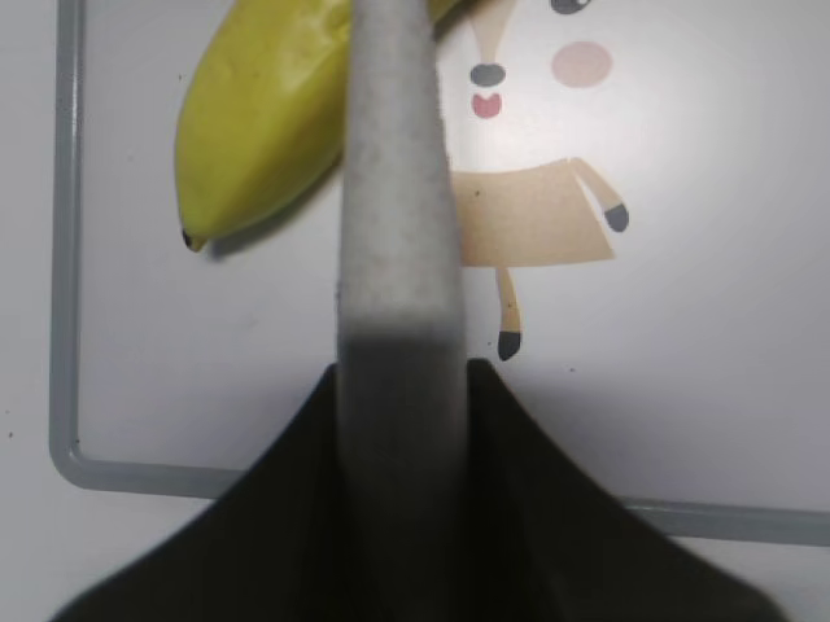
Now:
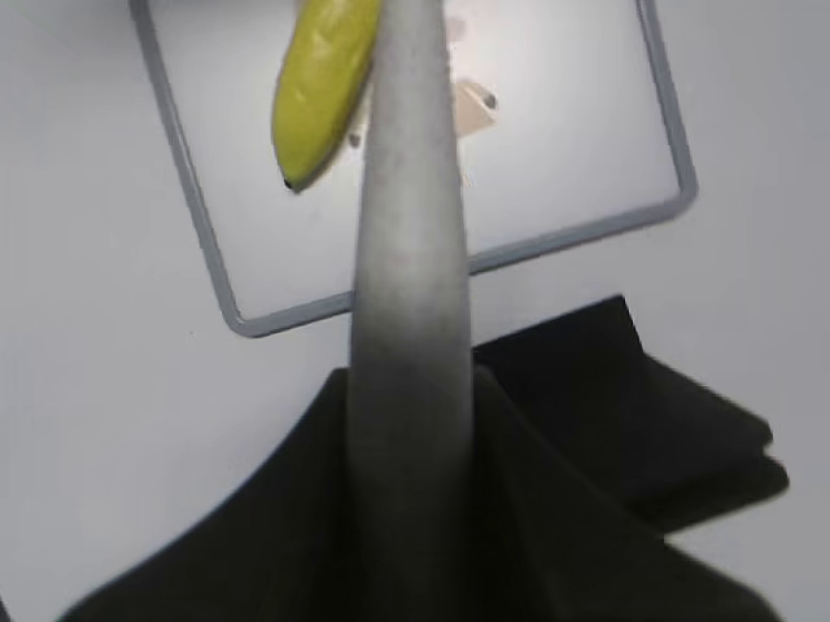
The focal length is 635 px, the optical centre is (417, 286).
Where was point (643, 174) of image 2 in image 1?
out of view
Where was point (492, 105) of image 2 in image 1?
[618, 225]
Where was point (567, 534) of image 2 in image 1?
on the gripper
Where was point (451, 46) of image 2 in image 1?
[572, 92]
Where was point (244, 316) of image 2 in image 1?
[84, 453]
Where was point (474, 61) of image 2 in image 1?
[606, 133]
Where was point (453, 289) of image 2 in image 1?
moved
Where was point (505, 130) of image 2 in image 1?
[628, 278]
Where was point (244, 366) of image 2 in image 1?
[76, 524]
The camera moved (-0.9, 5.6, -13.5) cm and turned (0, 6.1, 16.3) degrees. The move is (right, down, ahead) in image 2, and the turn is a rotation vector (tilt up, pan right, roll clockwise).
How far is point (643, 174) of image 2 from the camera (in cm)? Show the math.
Same point in image 1: out of view, so can't triangulate
Estimated depth ≈ 28.1 cm
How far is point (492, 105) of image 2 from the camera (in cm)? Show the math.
Same point in image 1: (618, 225)
Lens distortion: small
With the camera's turn undone = (618, 225) rotated by (0, -6.1, -16.3) degrees = (522, 183)
Parallax in y = 183 − 105 = 78 px
Pixels from centre = 183 − 286 = -103 px
Depth = (focal length × move down − pixels from centre × move ahead) ÷ parallax = (635 × 5.6 − (-103) × (-13.5)) ÷ 78 = (3556 − 1390.5) ÷ 78 = 2165.5 ÷ 78 = 27.8 cm
